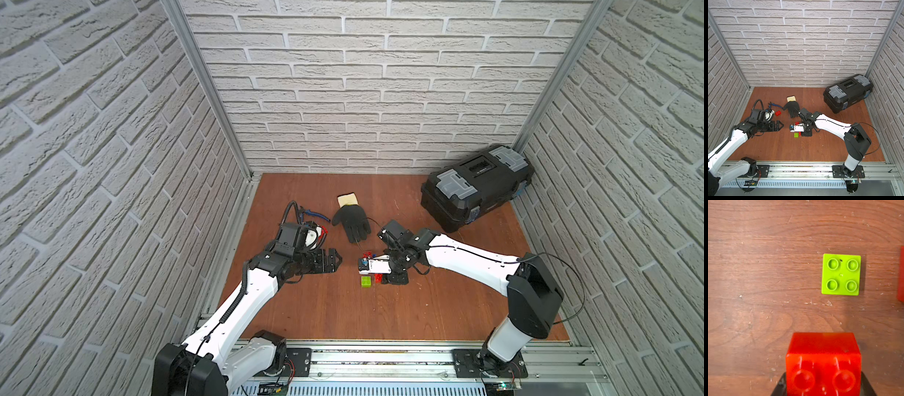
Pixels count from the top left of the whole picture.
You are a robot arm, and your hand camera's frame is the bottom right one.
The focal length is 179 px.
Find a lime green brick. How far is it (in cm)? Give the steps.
Pixel: (840, 274)
Edge pixels: (822, 273), (860, 276)
Apparent span = √((860 - 822)² + (276 - 273)²) = 38 px
Real span ≈ 3.2 cm
Depth = focal length · real span / apparent span = 179 · 3.2 / 38 = 15.1 cm
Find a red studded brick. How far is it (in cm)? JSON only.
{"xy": [823, 367], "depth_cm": 7.5}
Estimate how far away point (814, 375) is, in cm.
7.2
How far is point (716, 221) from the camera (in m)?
0.159
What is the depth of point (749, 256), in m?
0.163
